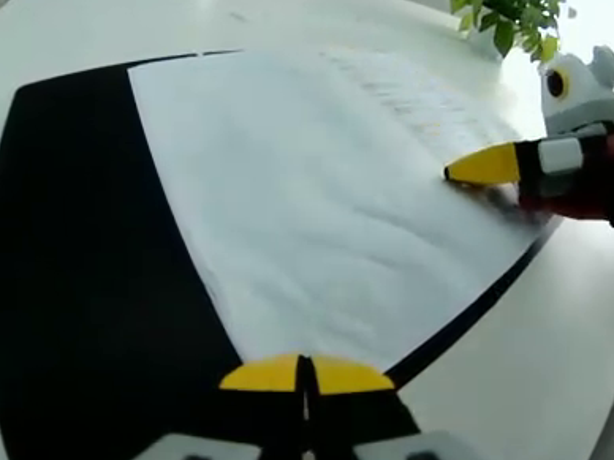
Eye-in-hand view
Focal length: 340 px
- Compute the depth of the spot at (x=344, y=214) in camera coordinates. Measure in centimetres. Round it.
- Approximately 18 cm
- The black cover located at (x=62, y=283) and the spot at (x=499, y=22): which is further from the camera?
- The spot at (x=499, y=22)
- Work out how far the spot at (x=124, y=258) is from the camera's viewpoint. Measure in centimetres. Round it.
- Approximately 14 cm
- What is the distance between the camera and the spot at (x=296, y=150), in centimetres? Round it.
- Approximately 21 cm
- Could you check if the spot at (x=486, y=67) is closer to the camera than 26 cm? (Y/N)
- N
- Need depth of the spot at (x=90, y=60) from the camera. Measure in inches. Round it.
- Approximately 9 in
